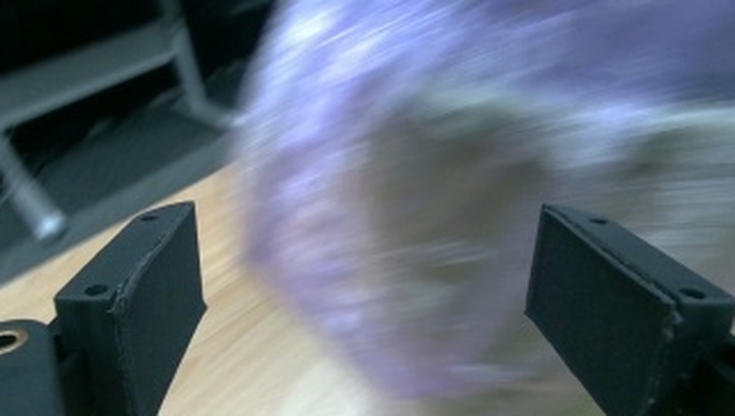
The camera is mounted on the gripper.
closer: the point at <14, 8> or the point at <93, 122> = The point at <14, 8>
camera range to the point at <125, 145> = 1884 millimetres
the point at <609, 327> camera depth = 80 millimetres
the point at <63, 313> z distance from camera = 66 millimetres
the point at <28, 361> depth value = 58 millimetres
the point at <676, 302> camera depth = 69 millimetres
